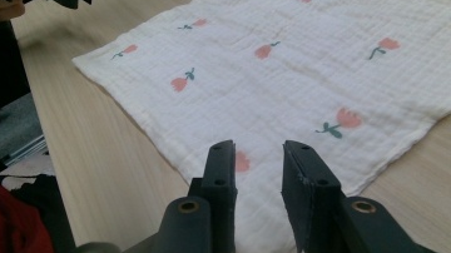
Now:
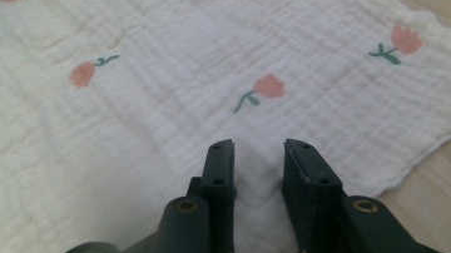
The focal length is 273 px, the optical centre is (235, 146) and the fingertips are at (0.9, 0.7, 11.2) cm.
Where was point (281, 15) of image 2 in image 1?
[382, 8]
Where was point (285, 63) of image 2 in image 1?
[393, 31]
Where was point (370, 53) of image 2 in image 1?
out of view
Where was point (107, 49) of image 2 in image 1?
[272, 39]
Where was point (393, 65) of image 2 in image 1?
out of view
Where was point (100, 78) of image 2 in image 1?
[275, 52]
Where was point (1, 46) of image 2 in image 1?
[205, 46]
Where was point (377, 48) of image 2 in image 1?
out of view
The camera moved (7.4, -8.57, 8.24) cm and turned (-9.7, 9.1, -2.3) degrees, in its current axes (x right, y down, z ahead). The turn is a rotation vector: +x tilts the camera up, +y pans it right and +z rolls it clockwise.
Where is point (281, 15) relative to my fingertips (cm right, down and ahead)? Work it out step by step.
Same point in image 1: (382, 8)
Lens distortion: small
Corrected for the turn = (382, 8) rotated by (9.7, -9.1, 2.3) degrees = (348, -37)
Shift in x = 348 - 281 = 67 px
Pixels from centre = 348 - 235 = 113 px
Depth = (focal length × move right - pixels from centre × move ahead) / shift = (273 × 7.4 - 113 × 8.24) / 67 = (2020.2 - 931.12) / 67 = 1089.08 / 67 = 16.3 cm
Right of the camera = (x - centre x) × depth / focal length = (281 - 235) × 16.3 / 273 = 2.7 cm
Down from the camera = (y - centre y) × depth / focal length = (15 - 146) × 16.3 / 273 = -7.8 cm
From the fingertips = (right, down, depth) - fingertips = (2.7, -7.8, 16.3) - (0.9, 0.7, 11.2) = (1.8, -8.5, 5.1) cm
If I closed now, would that point be between the fingertips? no
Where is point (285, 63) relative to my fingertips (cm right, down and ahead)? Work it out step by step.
Same point in image 1: (393, 31)
Lens distortion: small
Corrected for the turn = (393, 31) rotated by (9.7, -9.1, 2.3) degrees = (355, -10)
Shift in y = -10 - 63 = -73 px
Pixels from centre = -10 - 146 = -156 px
Depth = (focal length × move down - pixels from centre × move ahead) / shift = (273 × (-8.57) - (-156) × 8.24) / (-73) = (-2339.61 - (-1285.44)) / (-73) = -1054.17 / (-73) = 14.4 cm
Right of the camera = (x - centre x) × depth / focal length = (285 - 235) × 14.4 / 273 = 2.6 cm
Down from the camera = (y - centre y) × depth / focal length = (63 - 146) × 14.4 / 273 = -4.4 cm
From the fingertips = (right, down, depth) - fingertips = (2.6, -4.4, 14.4) - (0.9, 0.7, 11.2) = (1.7, -5.1, 3.2) cm
If I closed now, would that point be between the fingertips? no
